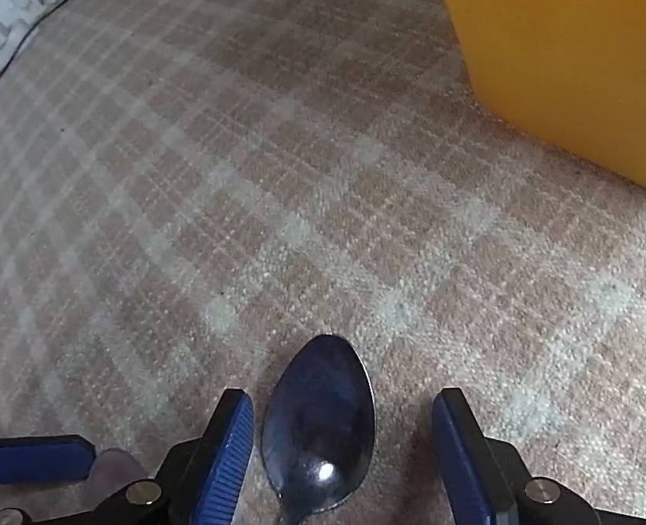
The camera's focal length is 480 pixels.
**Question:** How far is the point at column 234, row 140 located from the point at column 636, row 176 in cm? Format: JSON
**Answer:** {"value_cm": 16}

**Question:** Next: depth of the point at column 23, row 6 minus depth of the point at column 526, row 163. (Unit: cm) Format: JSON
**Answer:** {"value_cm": 31}

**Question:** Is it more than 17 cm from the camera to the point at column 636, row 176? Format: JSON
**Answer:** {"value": false}

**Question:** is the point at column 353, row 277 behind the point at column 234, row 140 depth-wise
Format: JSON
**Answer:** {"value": false}

